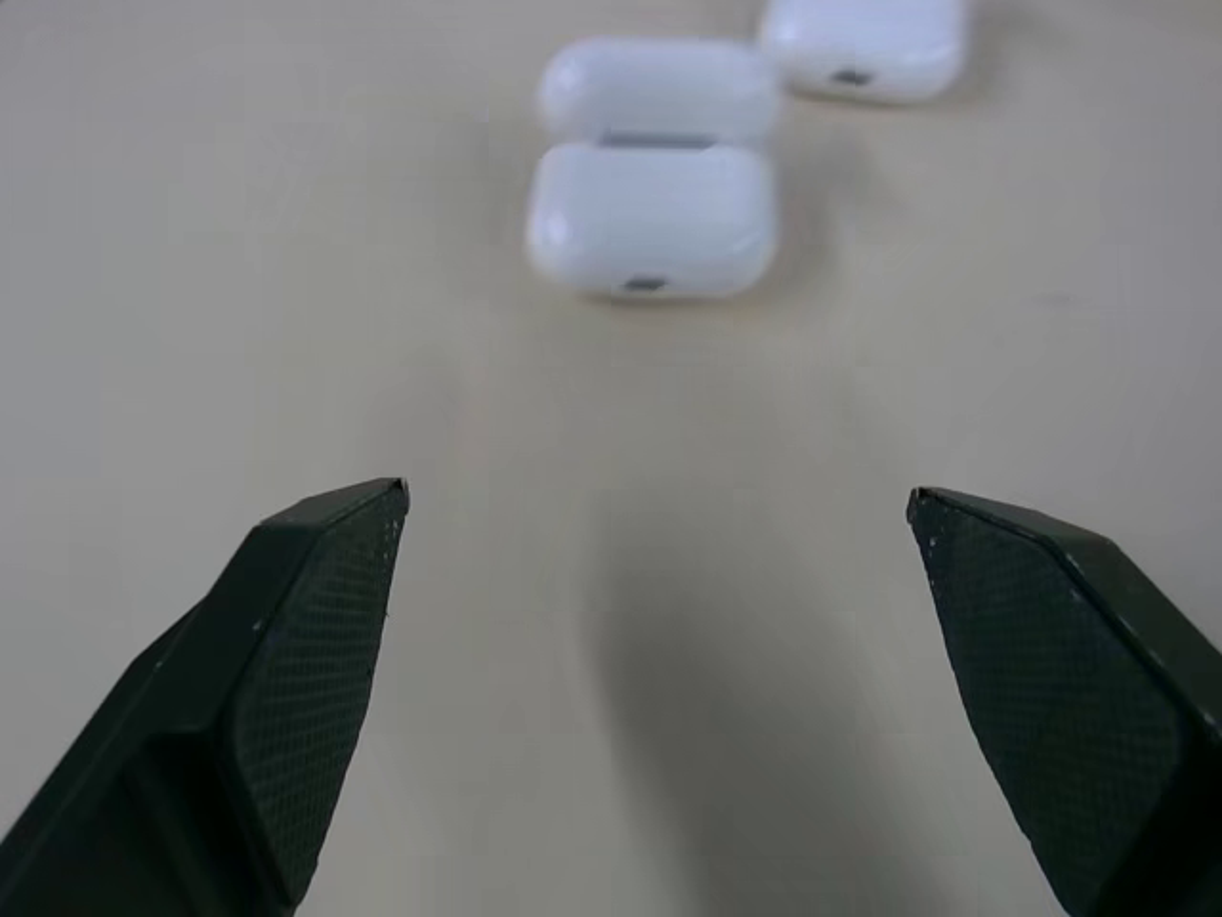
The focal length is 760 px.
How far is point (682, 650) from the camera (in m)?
0.127
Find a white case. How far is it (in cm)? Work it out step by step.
Location: (625, 220)
Edges: (529, 219), (776, 222)
Size in pixels = √((776 - 529)² + (222 - 219)²) = 247 px
Actual size ≈ 5.3 cm
Depth = focal length · actual size / size in pixels = 760 · 5.3 / 247 = 16.3 cm
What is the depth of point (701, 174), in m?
0.160
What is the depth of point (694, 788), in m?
0.115
